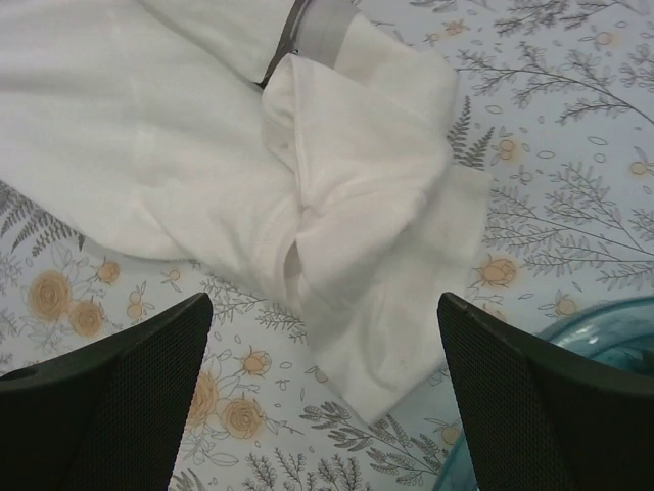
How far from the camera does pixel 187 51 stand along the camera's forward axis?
0.27 meters

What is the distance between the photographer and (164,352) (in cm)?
10.6

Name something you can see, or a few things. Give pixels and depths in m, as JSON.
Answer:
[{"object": "white t-shirt", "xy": [378, 225], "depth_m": 0.223}]

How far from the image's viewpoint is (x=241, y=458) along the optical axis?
27.2cm

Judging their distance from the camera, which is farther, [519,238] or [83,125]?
[83,125]

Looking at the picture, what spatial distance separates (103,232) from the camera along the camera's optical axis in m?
0.28

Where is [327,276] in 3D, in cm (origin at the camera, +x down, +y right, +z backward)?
(1.5, 0.0, -22.4)

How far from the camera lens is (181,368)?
0.12 meters

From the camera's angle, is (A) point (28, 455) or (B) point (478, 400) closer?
(A) point (28, 455)

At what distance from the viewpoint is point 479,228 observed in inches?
10.26

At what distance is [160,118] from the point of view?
0.28 metres

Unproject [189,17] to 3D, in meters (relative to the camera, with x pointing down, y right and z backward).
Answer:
(-0.151, -0.090, -0.259)

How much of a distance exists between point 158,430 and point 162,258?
20.1cm

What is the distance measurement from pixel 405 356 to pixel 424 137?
0.14 m

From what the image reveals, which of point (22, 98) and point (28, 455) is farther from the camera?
point (22, 98)

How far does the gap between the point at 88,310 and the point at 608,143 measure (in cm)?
38.7

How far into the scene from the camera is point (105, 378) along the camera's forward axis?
0.259ft

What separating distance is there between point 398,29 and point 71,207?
0.27 metres
